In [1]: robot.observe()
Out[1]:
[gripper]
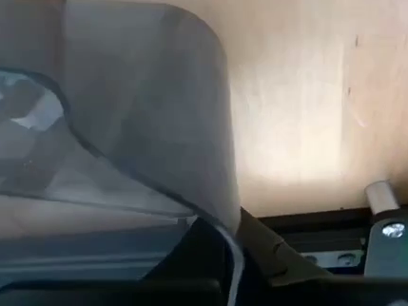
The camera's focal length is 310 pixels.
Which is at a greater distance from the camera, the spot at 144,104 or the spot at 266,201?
the spot at 266,201

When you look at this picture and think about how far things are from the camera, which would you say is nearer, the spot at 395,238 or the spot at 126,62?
the spot at 126,62

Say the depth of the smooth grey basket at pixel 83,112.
0.121m

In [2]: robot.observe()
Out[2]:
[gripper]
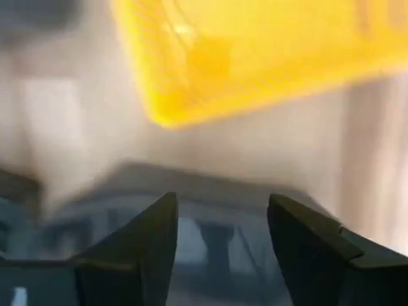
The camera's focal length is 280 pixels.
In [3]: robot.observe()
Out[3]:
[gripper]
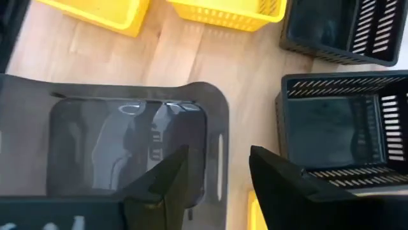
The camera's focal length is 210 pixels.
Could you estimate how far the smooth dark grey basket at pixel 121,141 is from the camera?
0.234m

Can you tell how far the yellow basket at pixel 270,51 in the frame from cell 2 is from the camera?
0.198m

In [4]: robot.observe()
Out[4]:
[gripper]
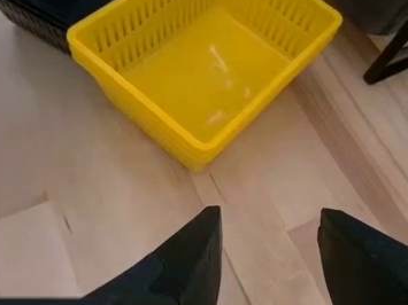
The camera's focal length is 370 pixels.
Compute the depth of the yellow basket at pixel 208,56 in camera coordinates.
0.317m

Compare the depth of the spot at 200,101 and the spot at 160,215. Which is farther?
the spot at 200,101

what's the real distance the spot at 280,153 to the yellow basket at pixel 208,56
0.103m

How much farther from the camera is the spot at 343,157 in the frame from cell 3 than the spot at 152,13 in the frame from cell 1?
0.135m

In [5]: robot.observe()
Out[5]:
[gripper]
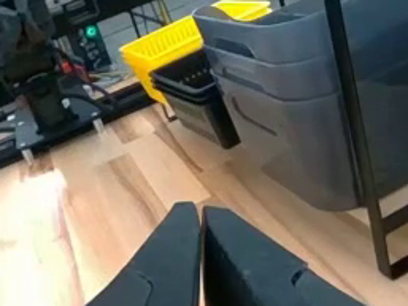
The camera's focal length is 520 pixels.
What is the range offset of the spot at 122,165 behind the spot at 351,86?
0.328m

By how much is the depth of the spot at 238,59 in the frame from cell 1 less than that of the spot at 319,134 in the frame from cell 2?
0.090m

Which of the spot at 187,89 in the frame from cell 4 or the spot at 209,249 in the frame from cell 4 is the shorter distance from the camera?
the spot at 209,249 in the frame from cell 4

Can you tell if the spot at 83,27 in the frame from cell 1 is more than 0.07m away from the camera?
yes

